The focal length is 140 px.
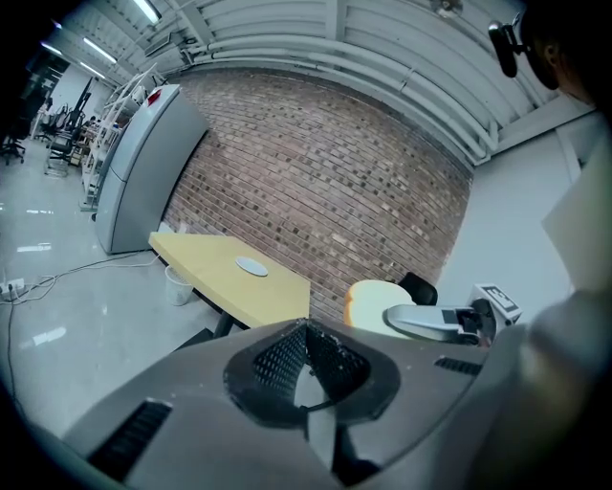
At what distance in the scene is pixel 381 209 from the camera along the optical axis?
1.082 metres

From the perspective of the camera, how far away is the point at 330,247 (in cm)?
111.6

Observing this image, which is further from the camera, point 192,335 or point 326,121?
point 326,121

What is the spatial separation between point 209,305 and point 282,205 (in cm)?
115.9

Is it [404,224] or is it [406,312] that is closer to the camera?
[406,312]

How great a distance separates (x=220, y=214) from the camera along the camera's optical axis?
3.795ft

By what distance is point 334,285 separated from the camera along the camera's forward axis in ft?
3.719

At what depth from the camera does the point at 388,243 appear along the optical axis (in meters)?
1.092

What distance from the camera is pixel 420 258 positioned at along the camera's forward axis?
1.085 metres

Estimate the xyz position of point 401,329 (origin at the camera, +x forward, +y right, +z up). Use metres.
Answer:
(0.097, 0.078, -0.069)

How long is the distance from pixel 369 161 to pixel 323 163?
1.302 ft

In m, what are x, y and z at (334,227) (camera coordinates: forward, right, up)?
(1.107, 0.215, 0.149)

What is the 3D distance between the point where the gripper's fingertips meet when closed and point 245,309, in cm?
31.6

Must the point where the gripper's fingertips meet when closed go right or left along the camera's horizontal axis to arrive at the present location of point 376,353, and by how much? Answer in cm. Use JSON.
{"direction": "right", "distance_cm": 2.6}

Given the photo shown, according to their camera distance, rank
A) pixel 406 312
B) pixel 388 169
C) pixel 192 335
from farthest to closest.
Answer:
pixel 388 169 → pixel 192 335 → pixel 406 312

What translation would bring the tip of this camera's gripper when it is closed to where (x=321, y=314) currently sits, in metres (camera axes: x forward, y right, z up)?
(1.049, 0.121, -0.526)

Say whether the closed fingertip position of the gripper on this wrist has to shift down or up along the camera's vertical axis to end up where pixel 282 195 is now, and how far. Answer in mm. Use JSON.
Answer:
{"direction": "up", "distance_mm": 461}

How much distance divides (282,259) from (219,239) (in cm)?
51.7

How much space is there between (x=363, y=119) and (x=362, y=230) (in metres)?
1.082

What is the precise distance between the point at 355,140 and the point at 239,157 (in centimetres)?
104.4

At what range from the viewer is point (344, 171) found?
1082mm

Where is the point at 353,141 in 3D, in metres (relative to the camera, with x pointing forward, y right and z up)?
(1.067, 0.408, 0.920)

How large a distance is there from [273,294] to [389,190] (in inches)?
46.40

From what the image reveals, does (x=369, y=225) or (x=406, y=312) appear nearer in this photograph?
(x=406, y=312)

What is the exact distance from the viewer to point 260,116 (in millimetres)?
1096

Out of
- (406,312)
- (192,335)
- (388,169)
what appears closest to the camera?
(406,312)

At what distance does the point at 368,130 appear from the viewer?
1.054 m
